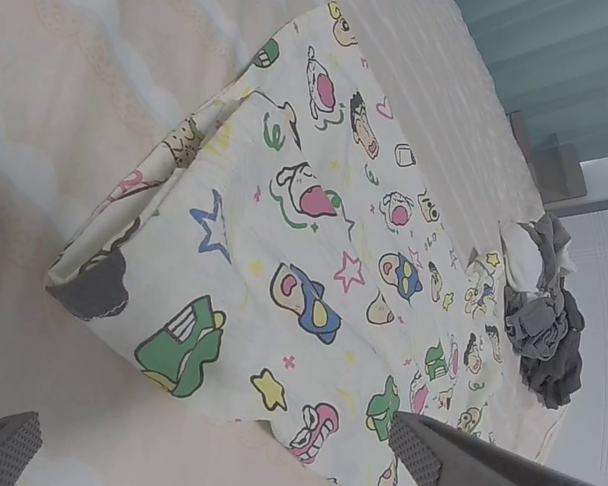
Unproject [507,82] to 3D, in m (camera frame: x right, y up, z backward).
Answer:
(0.935, 0.695, -1.541)

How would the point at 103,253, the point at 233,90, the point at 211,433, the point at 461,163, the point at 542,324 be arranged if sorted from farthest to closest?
the point at 542,324, the point at 461,163, the point at 233,90, the point at 211,433, the point at 103,253

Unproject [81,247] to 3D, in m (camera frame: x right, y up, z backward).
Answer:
(-0.077, -0.002, -0.115)

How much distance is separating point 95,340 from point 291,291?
91mm

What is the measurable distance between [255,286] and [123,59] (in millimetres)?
120

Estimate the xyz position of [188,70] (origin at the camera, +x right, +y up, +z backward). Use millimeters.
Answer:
(-57, 90, -176)

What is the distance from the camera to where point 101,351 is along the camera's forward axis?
122mm

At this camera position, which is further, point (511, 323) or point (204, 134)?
point (511, 323)

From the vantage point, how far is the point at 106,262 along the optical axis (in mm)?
95

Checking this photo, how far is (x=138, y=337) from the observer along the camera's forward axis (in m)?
0.11

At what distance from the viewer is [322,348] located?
200 millimetres

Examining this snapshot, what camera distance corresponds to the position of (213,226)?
12.2 centimetres

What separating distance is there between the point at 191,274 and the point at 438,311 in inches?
13.31

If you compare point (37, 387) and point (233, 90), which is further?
point (233, 90)

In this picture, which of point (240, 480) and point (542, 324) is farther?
point (542, 324)

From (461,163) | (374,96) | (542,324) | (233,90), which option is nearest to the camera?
(233,90)

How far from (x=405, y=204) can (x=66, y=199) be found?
307mm

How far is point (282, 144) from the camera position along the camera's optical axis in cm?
18.1

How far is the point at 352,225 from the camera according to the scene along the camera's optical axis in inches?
11.00

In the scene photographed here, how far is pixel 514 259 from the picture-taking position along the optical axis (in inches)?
30.64

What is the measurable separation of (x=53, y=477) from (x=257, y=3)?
0.953 feet

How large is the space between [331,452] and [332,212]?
0.15 m

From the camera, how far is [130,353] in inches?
4.61
